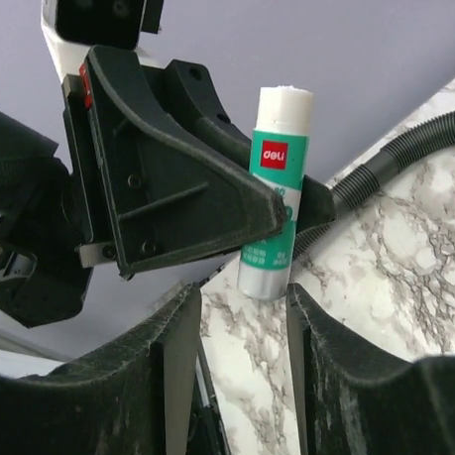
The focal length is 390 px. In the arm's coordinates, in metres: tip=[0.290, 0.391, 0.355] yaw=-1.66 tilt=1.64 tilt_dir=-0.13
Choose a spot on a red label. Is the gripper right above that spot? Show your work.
Red label: pixel (273, 151)
Where the gripper would land: (242, 291)
Offset right in the image ≈ 0.038 m
Offset up in the image ≈ 0.015 m
Image right, in the arm's axes = (cos(yaw), sin(yaw)) = (cos(-1.66), sin(-1.66)) = (-0.089, -0.996)
Image up, in the arm's axes = (-sin(yaw), cos(yaw)) = (0.996, -0.089)
Move = offset right × image right + offset up × image up = 0.038 × (-0.089, -0.996) + 0.015 × (0.996, -0.089) = (0.012, -0.039) m
Target = tip + move = (0.290, 0.391) + (0.012, -0.039) = (0.302, 0.352) m
Distance to move = √(0.012² + (-0.039)²) = 0.041 m
Lined up (within 0.02 m)? 0.041 ≥ 0.02, so no
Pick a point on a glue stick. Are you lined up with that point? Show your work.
Glue stick: pixel (284, 114)
Where the gripper would land: (242, 291)
Offset right in the image ≈ 0.046 m
Offset up in the image ≈ 0.022 m
Image right, in the arm's axes = (cos(yaw), sin(yaw)) = (cos(-1.66), sin(-1.66)) = (-0.089, -0.996)
Image up, in the arm's axes = (-sin(yaw), cos(yaw)) = (0.996, -0.089)
Move = offset right × image right + offset up × image up = 0.046 × (-0.089, -0.996) + 0.022 × (0.996, -0.089) = (0.018, -0.048) m
Target = tip + move = (0.290, 0.391) + (0.018, -0.048) = (0.308, 0.343) m
Distance to move = √(0.018² + (-0.048)²) = 0.051 m
Lined up (within 0.02 m)? 0.051 ≥ 0.02, so no
